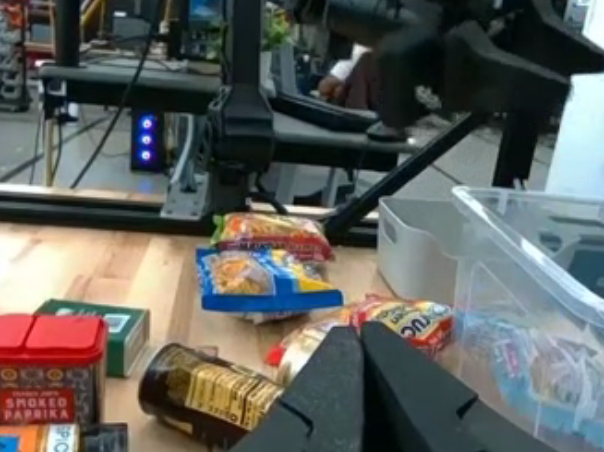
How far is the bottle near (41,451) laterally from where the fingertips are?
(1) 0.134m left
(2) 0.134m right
(1)
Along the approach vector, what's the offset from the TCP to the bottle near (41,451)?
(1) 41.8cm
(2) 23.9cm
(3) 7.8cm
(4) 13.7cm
(4)
